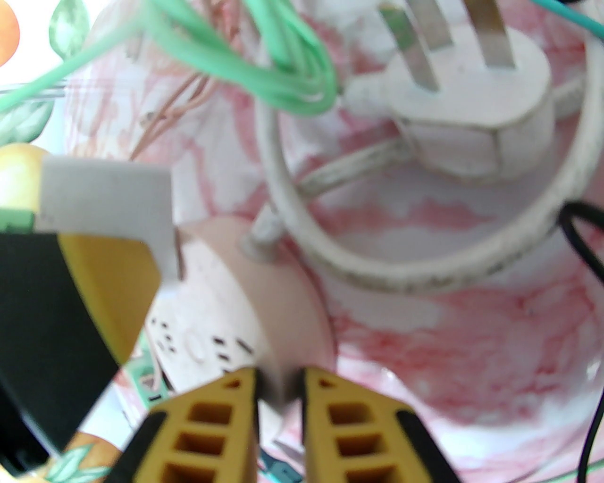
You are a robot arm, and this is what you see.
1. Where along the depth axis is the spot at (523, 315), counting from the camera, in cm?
6.0 centimeters
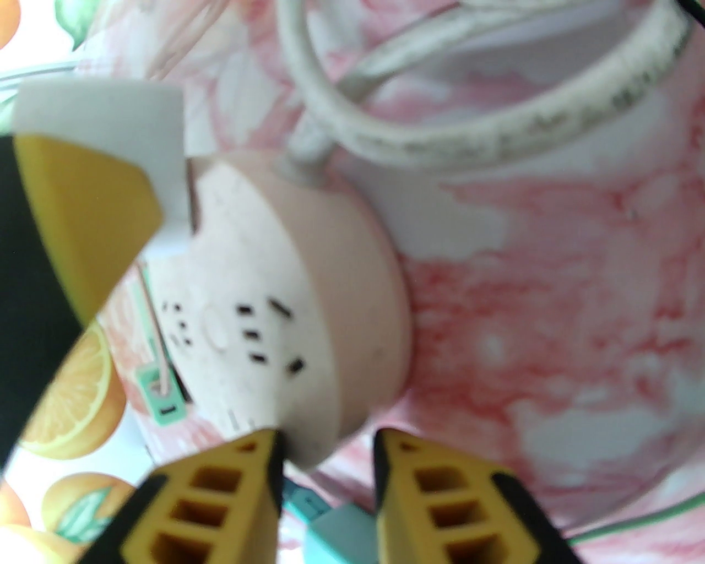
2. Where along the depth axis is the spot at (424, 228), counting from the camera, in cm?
8.1 centimeters
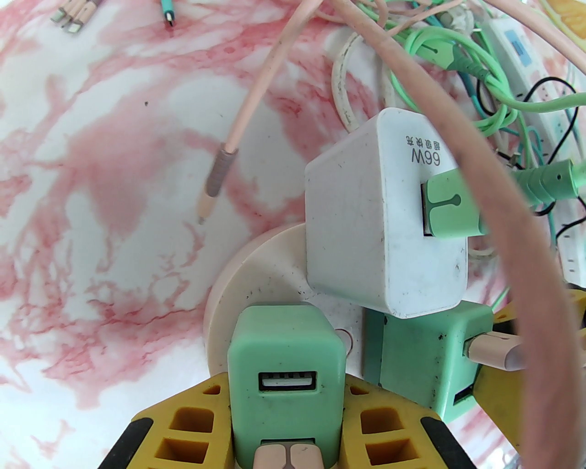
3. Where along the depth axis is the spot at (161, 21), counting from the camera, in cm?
12.1 centimeters
